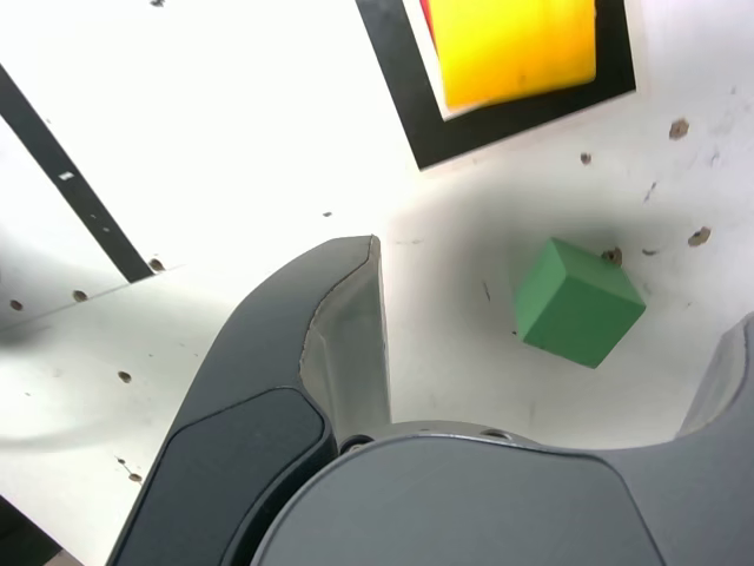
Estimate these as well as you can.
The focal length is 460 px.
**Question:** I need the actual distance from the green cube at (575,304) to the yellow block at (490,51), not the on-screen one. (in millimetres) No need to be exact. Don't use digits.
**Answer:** one hundred twenty-three millimetres

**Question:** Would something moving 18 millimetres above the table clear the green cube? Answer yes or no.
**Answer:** no

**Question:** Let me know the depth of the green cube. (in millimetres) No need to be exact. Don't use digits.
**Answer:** two hundred three millimetres

